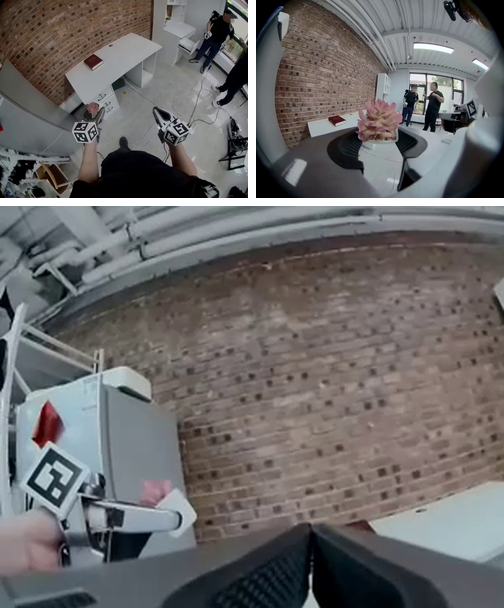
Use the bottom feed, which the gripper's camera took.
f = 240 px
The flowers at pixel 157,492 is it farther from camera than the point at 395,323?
No
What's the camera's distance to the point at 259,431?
It's roughly 1.260 m from the lens.
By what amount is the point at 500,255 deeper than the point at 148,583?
The point at 500,255 is farther by 1.034 m.
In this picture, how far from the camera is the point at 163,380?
Estimated at 1.454 m.
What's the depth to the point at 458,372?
Its depth is about 1.057 m.
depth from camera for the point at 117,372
Depth: 0.920 m.
